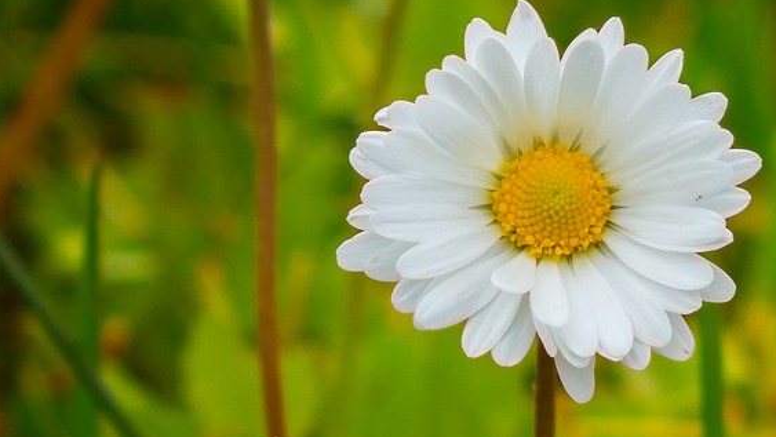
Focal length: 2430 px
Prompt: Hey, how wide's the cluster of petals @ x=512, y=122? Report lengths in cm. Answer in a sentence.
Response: The span of the cluster of petals @ x=512, y=122 from edge to edge is 2.3 centimetres.

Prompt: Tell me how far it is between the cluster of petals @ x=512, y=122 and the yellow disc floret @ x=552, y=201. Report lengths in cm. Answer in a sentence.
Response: The straight-line distance between the cluster of petals @ x=512, y=122 and the yellow disc floret @ x=552, y=201 is 0.6 centimetres.

